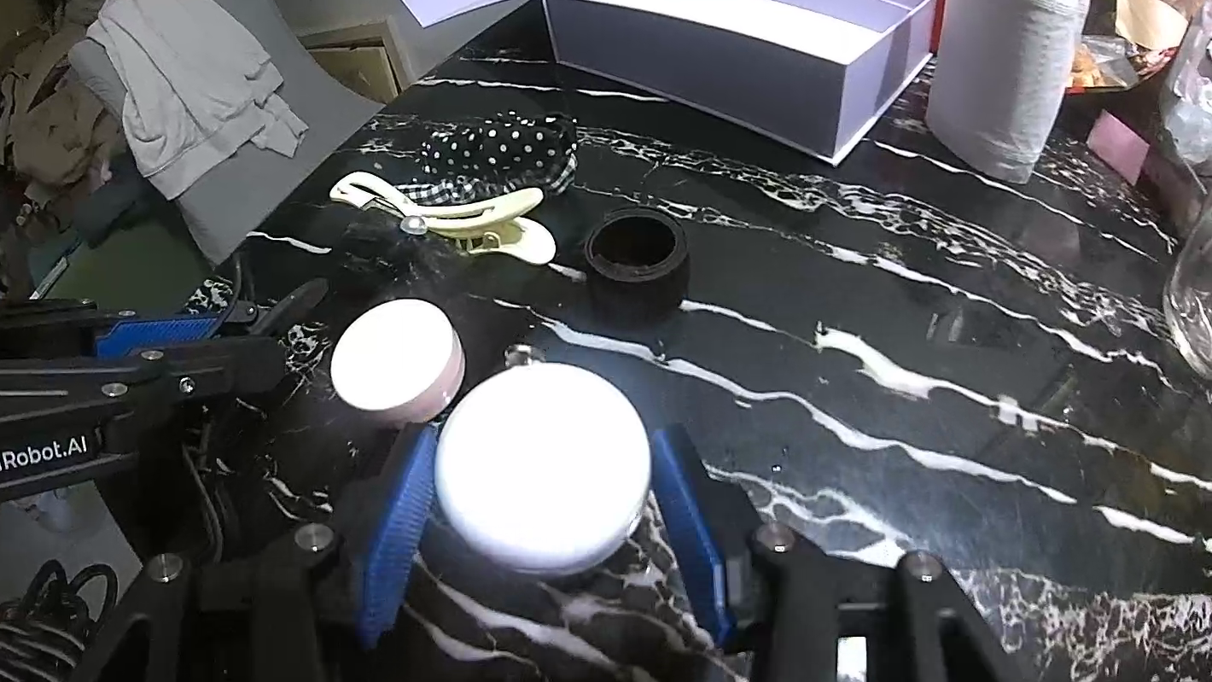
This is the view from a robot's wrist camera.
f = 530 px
1. If the cream hair clip is your reference, is the round white jar up or down in this image?
down
2. If the open white box at column 726, row 49 were picked up and set down at the polka-dot bow, which way would it have moved across the image: left or right?
left
3. is the round white jar less than 0.09 meters across
Yes
